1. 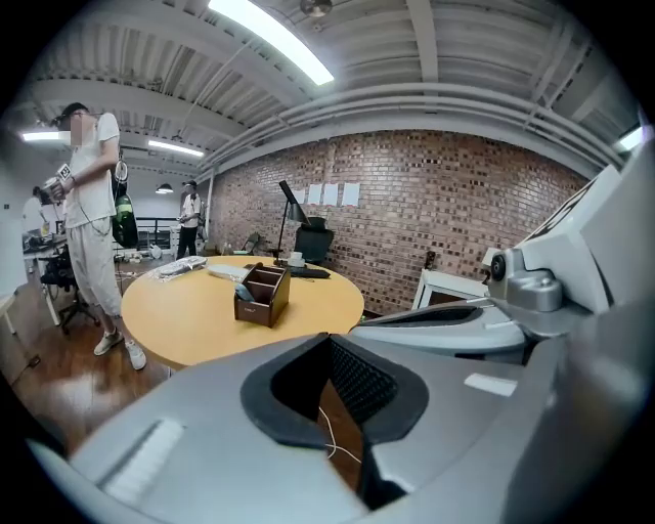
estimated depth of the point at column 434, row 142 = 131 cm
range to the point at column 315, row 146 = 207 cm
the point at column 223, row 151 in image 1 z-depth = 278 cm
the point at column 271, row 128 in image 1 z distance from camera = 199 cm
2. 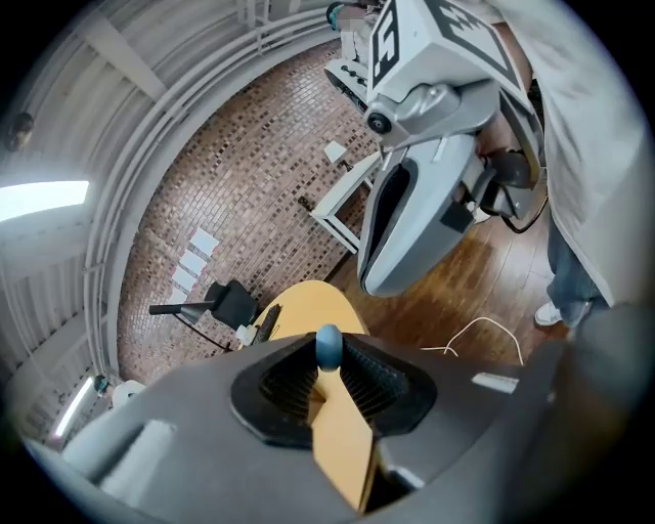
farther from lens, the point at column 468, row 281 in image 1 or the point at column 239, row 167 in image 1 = The point at column 239, row 167 in image 1
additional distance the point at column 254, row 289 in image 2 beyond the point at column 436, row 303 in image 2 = 91 cm
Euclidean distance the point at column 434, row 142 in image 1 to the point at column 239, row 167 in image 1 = 387 cm
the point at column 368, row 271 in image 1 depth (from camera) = 186 cm
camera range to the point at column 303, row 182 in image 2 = 161 cm
